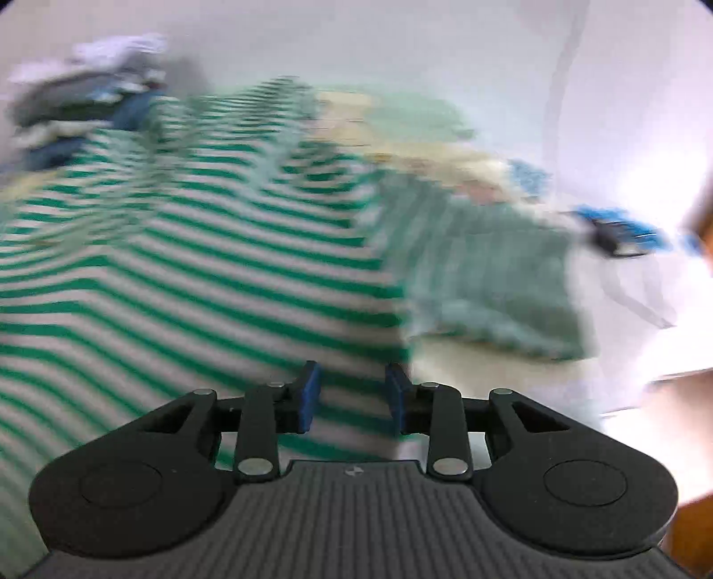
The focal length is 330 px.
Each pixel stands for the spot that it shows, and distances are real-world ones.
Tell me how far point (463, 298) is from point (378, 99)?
14.59 inches

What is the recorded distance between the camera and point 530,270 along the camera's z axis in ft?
0.716

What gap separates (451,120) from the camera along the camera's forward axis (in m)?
0.399

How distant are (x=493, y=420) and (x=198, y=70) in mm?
633

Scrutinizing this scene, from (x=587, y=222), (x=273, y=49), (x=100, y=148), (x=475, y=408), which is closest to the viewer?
(x=475, y=408)

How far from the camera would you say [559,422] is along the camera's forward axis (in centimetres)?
6.7

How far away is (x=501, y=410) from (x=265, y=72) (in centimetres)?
58.4

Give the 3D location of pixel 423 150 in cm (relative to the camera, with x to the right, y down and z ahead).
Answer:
(7.0, -15.2, 32.9)

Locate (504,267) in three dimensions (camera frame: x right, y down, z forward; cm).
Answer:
(10.3, -1.7, 21.7)

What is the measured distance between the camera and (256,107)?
28.2 cm

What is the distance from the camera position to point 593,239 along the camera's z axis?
18.22 inches

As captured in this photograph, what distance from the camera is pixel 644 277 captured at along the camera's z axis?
1.371 feet

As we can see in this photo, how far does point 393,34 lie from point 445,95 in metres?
0.137

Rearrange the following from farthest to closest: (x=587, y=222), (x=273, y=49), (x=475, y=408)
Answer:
(x=587, y=222) → (x=273, y=49) → (x=475, y=408)

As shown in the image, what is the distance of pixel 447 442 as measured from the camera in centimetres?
6.5

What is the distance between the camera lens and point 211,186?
0.708ft

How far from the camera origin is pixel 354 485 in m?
0.052

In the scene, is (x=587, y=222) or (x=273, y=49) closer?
(x=273, y=49)

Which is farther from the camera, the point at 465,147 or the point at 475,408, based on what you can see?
the point at 465,147

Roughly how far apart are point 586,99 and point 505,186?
0.400m

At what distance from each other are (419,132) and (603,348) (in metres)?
0.351

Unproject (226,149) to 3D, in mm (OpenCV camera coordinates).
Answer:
(-107, -116, 239)

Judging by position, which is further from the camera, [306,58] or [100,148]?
[306,58]
